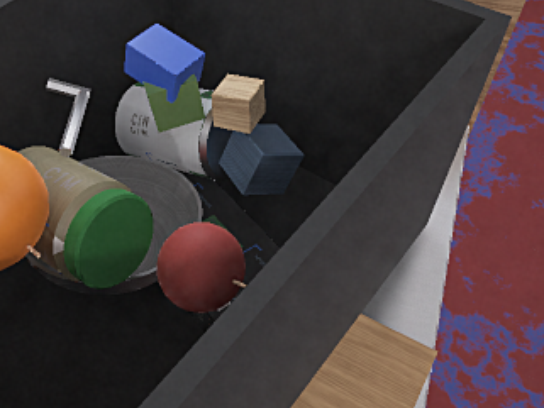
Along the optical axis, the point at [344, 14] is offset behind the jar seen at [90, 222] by 12.6 cm.
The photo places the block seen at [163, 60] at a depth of 45.9 cm.
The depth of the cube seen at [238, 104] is 47.1 cm.
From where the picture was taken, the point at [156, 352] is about 49.8 cm away.
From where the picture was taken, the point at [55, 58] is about 49.3 cm away.
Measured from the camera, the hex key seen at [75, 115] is 45.2 cm away.
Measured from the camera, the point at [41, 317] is 50.8 cm away.
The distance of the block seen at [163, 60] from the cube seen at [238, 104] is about 6.4 cm.
